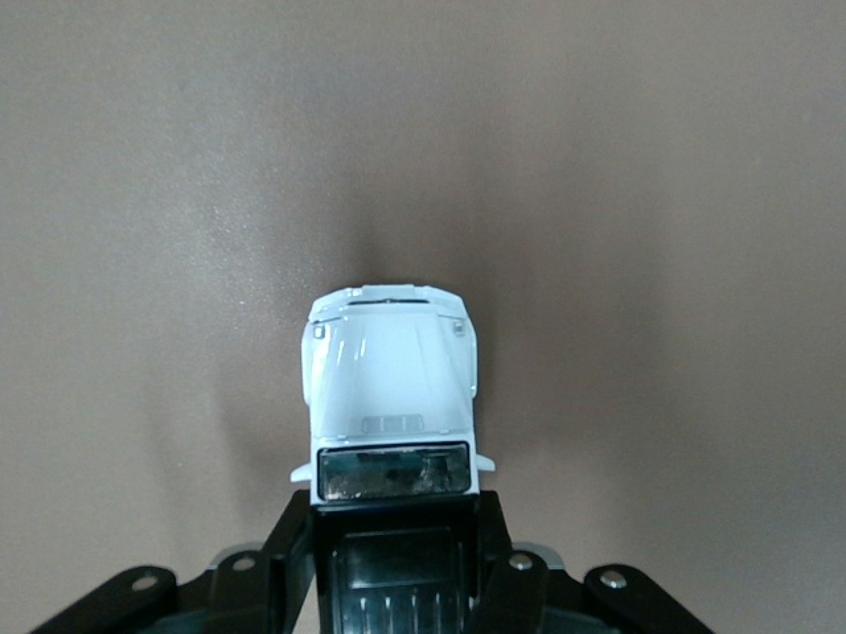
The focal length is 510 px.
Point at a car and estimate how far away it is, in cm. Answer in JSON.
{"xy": [389, 349], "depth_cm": 13.8}
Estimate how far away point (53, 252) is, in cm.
15.1
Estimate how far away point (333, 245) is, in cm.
16.0
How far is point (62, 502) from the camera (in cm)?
16.3
